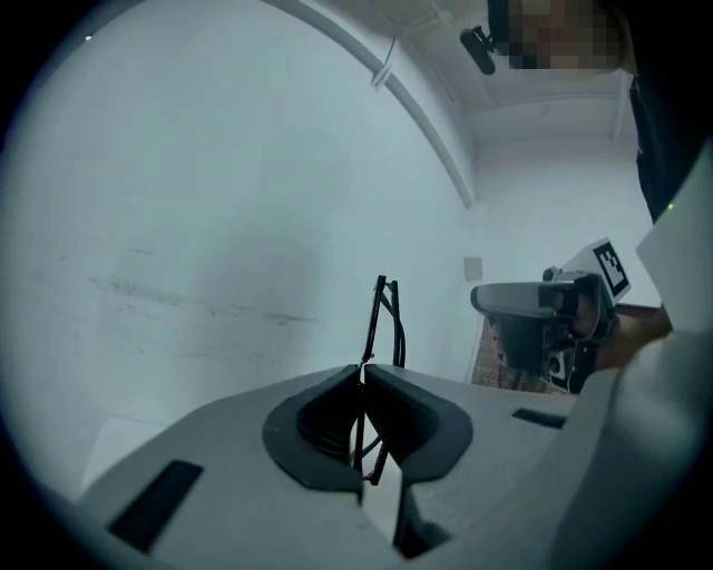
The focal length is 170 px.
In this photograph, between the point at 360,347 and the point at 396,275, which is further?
the point at 396,275

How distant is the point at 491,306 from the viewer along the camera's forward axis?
0.401 feet

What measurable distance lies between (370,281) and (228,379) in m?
0.46

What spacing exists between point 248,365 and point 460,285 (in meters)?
1.42

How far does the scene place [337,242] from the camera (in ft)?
1.46

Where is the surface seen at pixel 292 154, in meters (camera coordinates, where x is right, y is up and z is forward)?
(-0.157, 0.310, 0.332)

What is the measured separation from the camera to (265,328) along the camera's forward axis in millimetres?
338

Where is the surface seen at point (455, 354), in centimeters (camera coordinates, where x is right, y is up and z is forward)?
(79.7, -59.0, 120.6)

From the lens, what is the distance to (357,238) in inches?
19.30

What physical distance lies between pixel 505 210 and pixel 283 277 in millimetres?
1882

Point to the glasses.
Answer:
(375, 317)

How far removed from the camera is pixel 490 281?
119.0cm

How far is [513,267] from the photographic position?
1.10m

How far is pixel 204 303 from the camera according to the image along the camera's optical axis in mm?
254

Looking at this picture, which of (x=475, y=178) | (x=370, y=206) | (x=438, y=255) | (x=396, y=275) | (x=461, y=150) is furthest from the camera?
(x=475, y=178)

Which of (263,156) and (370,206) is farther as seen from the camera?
(370,206)

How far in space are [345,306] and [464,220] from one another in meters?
1.35

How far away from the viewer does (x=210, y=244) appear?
0.25 metres
